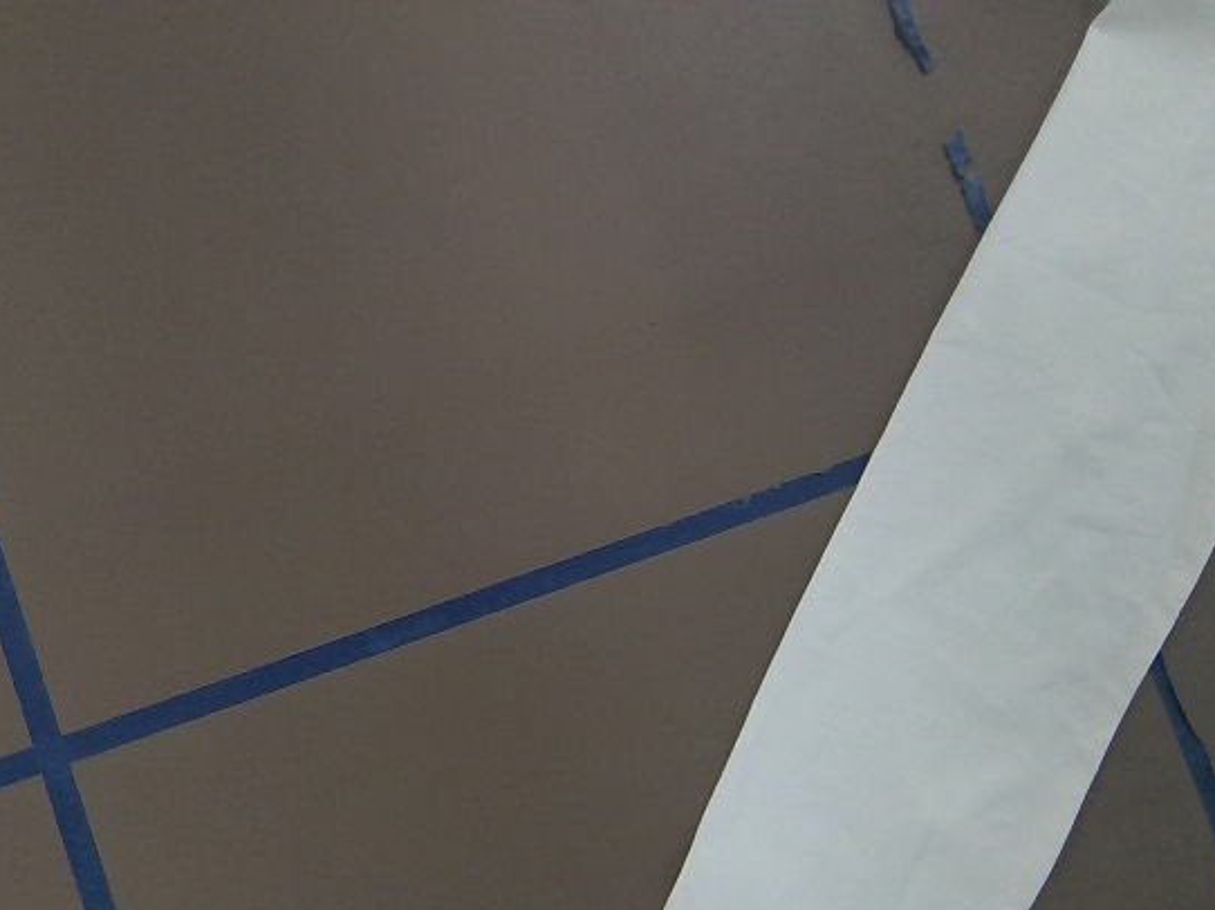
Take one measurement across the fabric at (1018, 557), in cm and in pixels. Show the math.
Actual size ≈ 13.1 cm
Opposite edges: (863, 480), (1166, 631)
Apparent size = sqrt((1166 - 863)^2 + (631 - 480)^2) = 339 px
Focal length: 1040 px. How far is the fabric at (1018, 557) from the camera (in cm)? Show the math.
Distance from the camera = focal length * actual size / apparent size = 1040 * 13.1 / 339 = 40.2 cm
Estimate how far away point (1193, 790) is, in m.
0.392
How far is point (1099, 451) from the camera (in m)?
0.406
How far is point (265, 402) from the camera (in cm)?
37.6
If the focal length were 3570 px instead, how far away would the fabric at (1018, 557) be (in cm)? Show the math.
Distance from the camera = focal length * actual size / apparent size = 3570 * 13.1 / 339 = 138.0 cm
